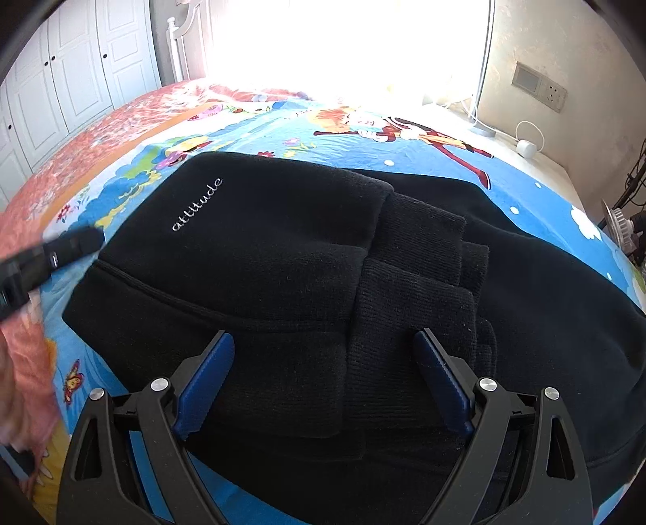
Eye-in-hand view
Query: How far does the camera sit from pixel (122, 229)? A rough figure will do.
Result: 16 cm.
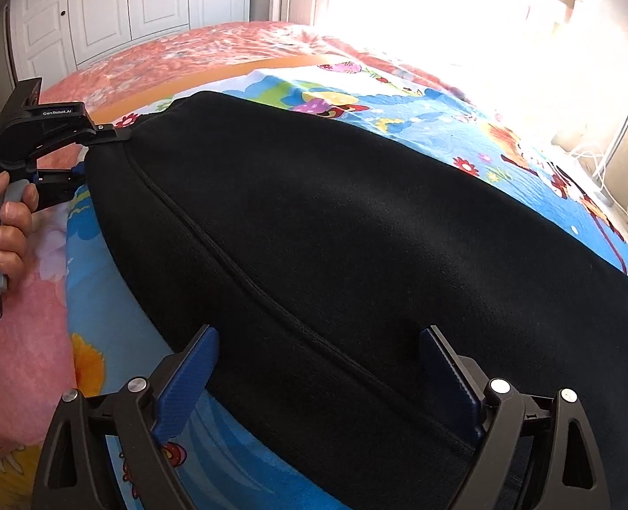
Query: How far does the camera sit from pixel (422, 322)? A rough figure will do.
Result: 11 cm.
